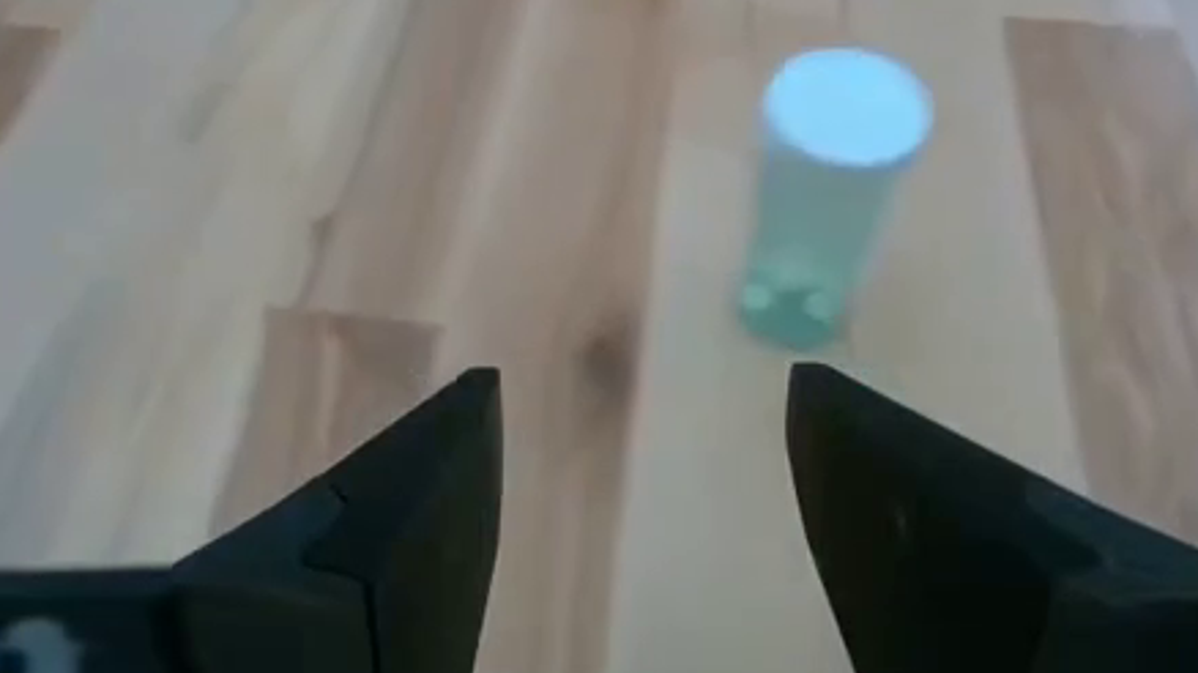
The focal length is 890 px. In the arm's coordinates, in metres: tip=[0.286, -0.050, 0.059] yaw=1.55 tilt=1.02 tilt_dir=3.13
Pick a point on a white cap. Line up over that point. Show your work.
White cap: pixel (849, 102)
Spot straight below the gripper: (631, 591)
Error right in the picture ≈ 0.038 m
Error up in the picture ≈ 0.064 m
Picture right, in the arm's axes = (cos(yaw), sin(yaw)) = (cos(1.55), sin(1.55)) = (0.021, 1.000)
Picture up, in the arm's axes = (-sin(yaw), cos(yaw)) = (-1.000, 0.021)
Move = error right × picture right + error up × picture up = 0.038 × (0.021, 1.000) + 0.064 × (-1.000, 0.021) = (-0.063, 0.039) m
Goal = tip + move = (0.286, -0.050) + (-0.063, 0.039) = (0.223, -0.011) m
Distance to move = √((-0.063)² + 0.039²) = 0.074 m
Lined up before the move (within 0.02 m)? 0.074 ≥ 0.02, so no
